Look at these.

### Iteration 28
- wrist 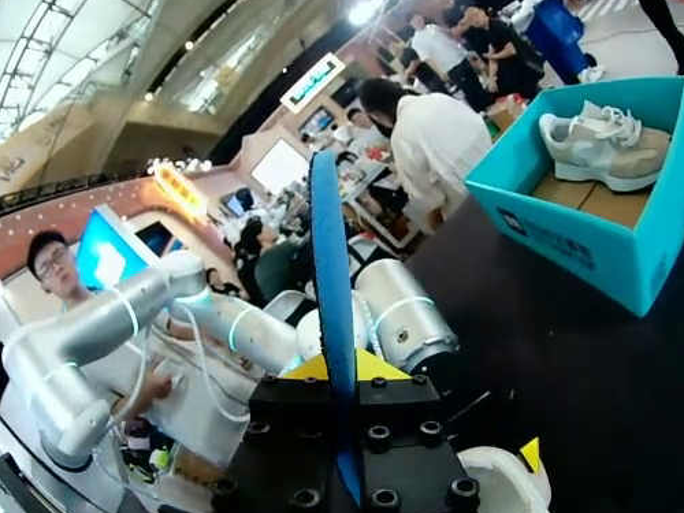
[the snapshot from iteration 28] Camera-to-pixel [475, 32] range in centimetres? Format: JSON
{"result_cm": 181.0}


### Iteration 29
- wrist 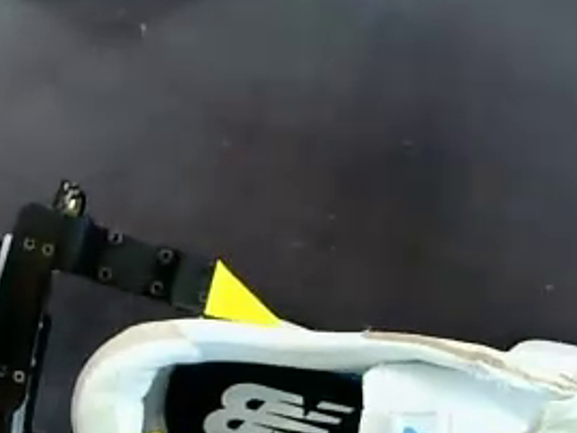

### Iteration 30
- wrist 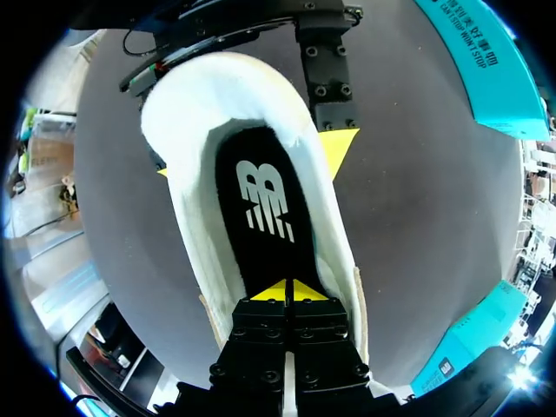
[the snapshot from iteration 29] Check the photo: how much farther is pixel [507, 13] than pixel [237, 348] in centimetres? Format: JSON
{"result_cm": 16.3}

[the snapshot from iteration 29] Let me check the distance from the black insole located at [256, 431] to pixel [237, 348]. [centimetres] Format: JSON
{"result_cm": 6.4}

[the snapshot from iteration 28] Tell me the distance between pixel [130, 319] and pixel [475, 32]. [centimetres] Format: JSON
{"result_cm": 300.9}

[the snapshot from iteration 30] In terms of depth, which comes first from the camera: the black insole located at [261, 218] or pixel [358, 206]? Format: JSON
{"result": "black insole located at [261, 218]"}

